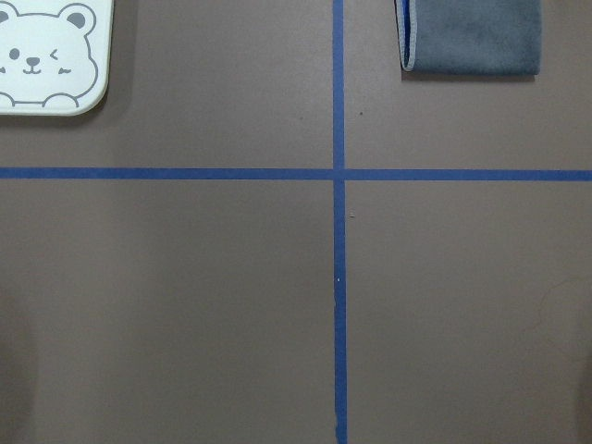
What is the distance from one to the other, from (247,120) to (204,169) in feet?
0.191

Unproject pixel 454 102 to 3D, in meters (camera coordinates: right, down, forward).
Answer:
(0.144, -0.109, 0.392)

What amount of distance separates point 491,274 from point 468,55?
7.81 inches

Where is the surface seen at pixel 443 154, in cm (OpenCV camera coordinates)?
(13.2, -6.0, 38.5)

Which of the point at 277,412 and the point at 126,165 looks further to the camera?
the point at 126,165

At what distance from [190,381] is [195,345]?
0.029m

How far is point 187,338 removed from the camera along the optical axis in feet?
1.170

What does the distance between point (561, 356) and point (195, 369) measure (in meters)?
0.310

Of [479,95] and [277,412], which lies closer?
[277,412]

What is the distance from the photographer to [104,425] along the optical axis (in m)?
0.346

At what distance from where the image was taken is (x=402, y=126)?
387 mm

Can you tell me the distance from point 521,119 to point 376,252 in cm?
18.4

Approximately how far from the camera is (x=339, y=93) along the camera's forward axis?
0.389 meters

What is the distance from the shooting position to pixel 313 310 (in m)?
0.363

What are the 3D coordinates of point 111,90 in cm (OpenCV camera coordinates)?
(-16.7, -11.7, 38.3)

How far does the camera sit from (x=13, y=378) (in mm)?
348

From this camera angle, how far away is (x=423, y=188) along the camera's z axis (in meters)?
0.380

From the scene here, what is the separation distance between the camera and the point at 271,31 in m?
0.395

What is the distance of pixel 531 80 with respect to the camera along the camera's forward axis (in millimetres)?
397

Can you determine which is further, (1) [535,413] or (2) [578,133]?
(2) [578,133]

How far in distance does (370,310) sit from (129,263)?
20.9cm
